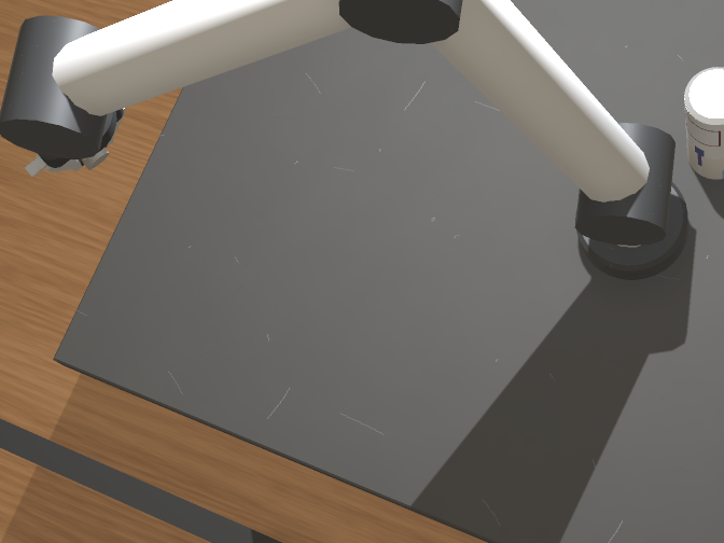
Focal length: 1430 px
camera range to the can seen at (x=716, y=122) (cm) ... 119
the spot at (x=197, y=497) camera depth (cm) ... 225
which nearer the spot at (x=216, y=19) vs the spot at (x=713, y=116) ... spot at (x=216, y=19)
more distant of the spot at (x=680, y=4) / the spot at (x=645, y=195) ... spot at (x=680, y=4)
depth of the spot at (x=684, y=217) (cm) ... 128
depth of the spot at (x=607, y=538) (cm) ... 124
